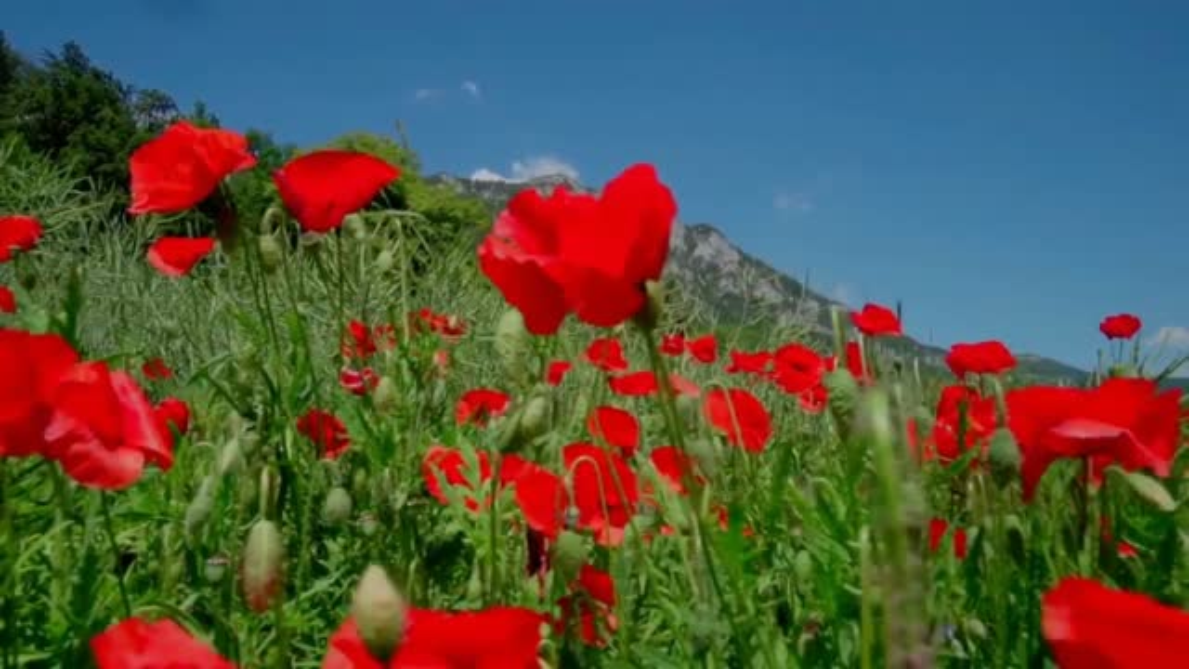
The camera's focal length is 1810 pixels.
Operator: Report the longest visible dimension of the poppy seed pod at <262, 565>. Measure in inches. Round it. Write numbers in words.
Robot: one inch
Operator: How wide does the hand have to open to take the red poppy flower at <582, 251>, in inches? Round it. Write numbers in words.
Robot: two inches
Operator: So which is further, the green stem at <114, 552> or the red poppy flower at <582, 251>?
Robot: the green stem
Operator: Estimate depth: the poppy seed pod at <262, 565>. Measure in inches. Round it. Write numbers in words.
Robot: twenty-two inches
